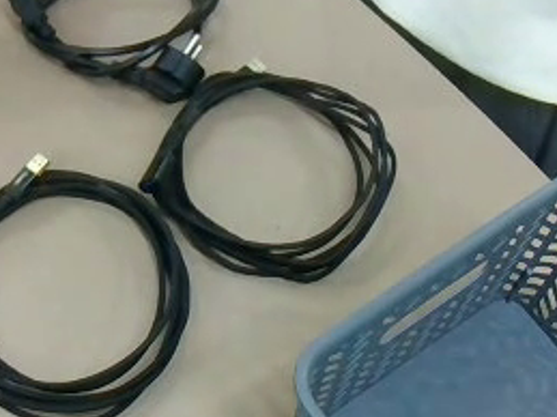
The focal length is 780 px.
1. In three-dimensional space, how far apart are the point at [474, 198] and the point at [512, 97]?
Approx. 5.2 inches
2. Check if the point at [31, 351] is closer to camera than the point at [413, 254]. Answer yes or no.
Yes
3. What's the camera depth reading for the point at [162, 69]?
Approx. 21.8 inches
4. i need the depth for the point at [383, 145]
Approx. 21.0 inches
